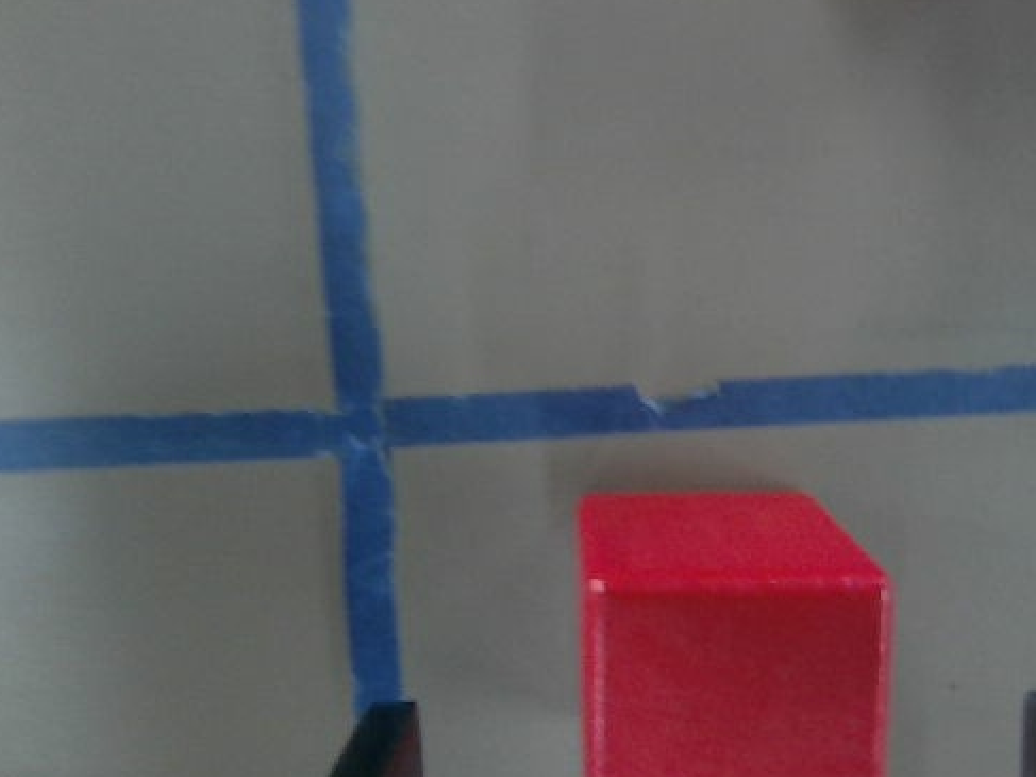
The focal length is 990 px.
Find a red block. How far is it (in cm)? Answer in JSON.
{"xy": [739, 618], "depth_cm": 15.4}
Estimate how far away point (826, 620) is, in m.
0.156
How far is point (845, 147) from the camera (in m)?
0.192
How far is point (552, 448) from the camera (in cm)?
19.6
